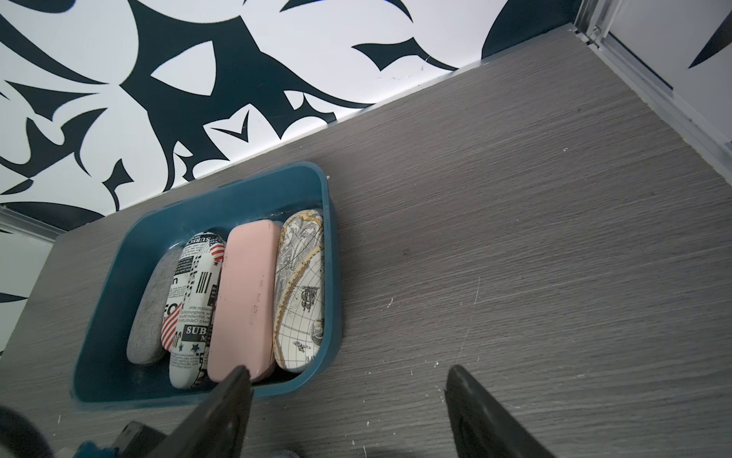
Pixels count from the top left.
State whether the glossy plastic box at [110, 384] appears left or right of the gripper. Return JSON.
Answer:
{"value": "left"}
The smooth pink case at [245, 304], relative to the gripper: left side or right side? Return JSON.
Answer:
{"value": "left"}
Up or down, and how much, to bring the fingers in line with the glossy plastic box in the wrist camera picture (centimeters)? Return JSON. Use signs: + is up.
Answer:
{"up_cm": -22.0}
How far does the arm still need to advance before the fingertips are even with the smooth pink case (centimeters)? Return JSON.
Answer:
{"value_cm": 14.9}
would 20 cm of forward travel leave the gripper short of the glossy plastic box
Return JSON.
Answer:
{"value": false}
